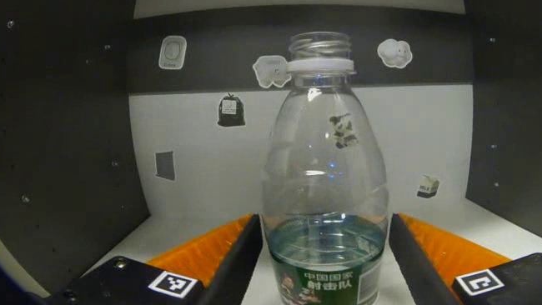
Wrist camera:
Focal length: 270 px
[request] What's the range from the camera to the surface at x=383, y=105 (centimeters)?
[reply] About 30 cm
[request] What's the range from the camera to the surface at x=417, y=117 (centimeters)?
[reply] About 31 cm
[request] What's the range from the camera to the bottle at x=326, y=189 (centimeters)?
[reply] About 12 cm
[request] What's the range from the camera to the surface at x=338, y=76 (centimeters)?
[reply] About 12 cm
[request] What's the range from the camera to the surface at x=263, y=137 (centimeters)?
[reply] About 32 cm
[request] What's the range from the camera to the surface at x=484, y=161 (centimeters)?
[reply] About 28 cm
